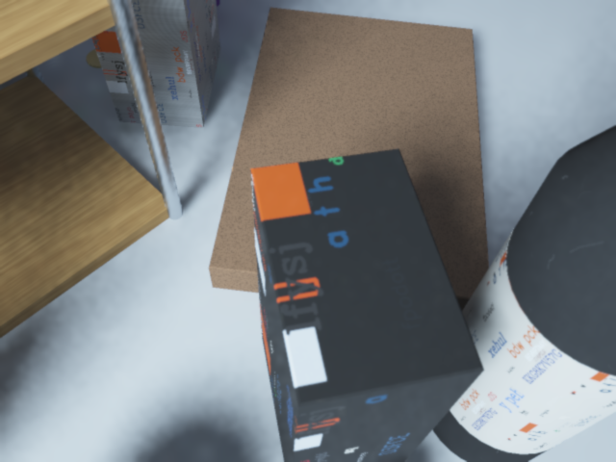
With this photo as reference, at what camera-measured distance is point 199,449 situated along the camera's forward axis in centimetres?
31.6

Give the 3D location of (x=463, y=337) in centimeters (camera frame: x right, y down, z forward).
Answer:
(5.0, 3.4, 18.4)

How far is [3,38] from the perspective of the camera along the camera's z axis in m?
0.242

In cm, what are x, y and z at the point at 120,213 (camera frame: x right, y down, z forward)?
(-12.5, -1.2, 38.5)

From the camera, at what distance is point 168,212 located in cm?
39.0

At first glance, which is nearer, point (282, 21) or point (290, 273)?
point (290, 273)

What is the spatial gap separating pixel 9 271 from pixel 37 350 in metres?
0.054

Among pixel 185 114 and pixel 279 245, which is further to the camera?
pixel 185 114

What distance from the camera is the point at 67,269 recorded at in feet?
1.184

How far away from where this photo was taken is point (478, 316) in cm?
24.0

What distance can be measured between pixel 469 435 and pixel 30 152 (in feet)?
1.122

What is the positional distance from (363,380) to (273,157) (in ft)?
0.801

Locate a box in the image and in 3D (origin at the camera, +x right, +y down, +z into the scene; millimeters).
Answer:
(355, 310), at (15, 26, 187)

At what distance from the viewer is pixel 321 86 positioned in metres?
0.436

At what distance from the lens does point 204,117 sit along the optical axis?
17.47 inches

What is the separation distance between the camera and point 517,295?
0.204m

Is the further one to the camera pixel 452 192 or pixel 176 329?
pixel 452 192

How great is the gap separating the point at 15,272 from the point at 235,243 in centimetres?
13.7
